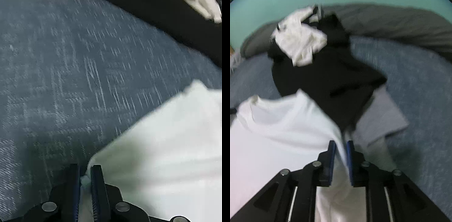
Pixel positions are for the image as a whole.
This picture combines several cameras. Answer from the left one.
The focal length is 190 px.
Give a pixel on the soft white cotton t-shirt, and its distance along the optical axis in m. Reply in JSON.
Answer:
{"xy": [214, 156], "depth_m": 0.140}

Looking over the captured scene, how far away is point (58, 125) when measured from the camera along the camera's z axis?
0.406 ft

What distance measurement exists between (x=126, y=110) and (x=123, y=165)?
4.1 centimetres

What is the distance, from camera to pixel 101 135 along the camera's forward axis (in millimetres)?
128

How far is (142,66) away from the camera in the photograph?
0.170 metres

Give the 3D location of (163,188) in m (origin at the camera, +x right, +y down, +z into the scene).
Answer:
(0.040, 0.055, 0.125)

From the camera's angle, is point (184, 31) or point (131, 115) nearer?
point (131, 115)

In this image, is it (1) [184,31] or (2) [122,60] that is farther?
(1) [184,31]

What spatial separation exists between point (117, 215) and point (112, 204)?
11 millimetres

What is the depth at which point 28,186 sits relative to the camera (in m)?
0.100

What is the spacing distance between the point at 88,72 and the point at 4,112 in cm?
7.2

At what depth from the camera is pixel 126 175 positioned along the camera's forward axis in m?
0.122

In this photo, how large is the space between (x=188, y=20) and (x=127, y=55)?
0.431ft

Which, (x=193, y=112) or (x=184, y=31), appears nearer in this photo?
(x=193, y=112)

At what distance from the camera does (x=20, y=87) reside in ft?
0.424

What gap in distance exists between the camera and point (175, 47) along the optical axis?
0.660ft

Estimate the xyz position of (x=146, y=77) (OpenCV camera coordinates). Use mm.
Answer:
(32, -30, 164)

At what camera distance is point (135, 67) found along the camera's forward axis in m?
0.167
